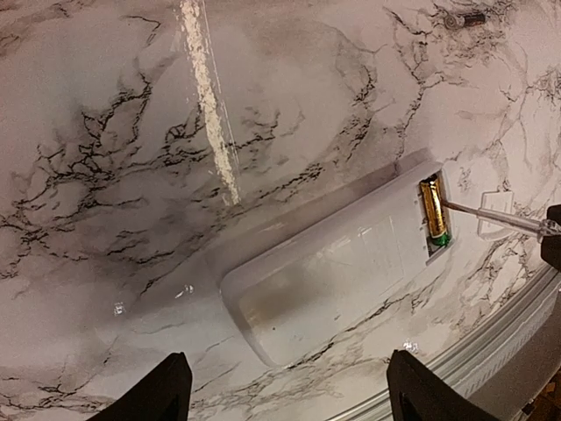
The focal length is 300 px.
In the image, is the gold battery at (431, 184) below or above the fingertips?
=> In the image, the gold battery at (431, 184) is above the fingertips.
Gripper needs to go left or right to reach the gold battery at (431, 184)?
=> Confirmed: right.
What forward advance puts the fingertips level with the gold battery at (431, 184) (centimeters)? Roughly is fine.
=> 8cm from the fingertips.
